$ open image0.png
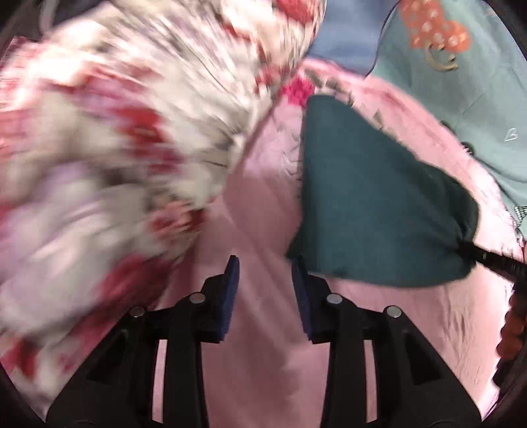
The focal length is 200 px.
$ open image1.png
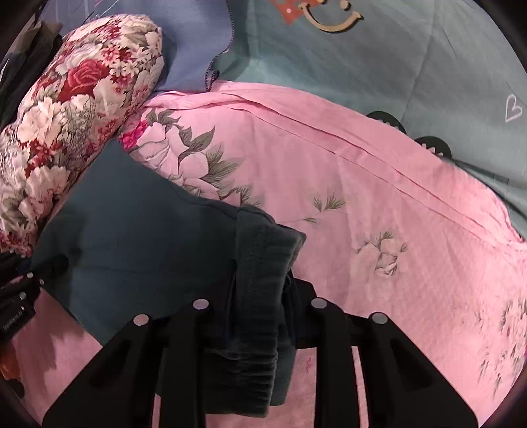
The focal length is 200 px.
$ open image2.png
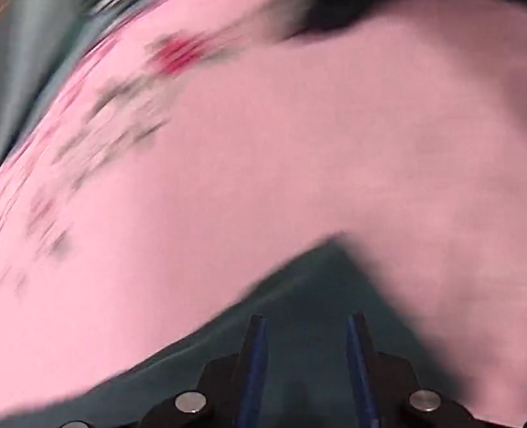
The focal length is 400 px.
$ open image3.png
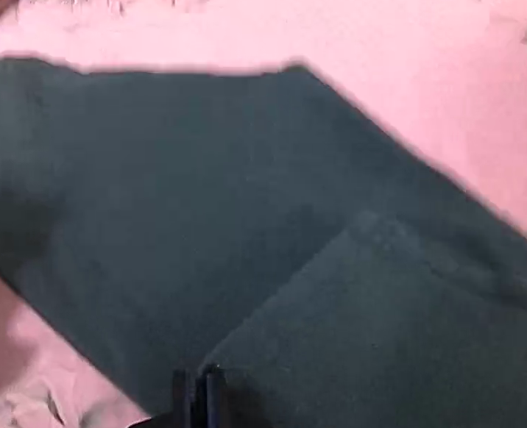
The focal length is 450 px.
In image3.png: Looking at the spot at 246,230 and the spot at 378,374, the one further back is the spot at 246,230.
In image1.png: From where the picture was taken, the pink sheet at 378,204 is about 17.4 cm away.
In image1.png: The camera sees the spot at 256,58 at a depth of 26.7 cm.
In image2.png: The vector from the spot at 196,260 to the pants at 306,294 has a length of 8.4 cm.
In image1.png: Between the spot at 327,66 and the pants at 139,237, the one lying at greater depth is the spot at 327,66.
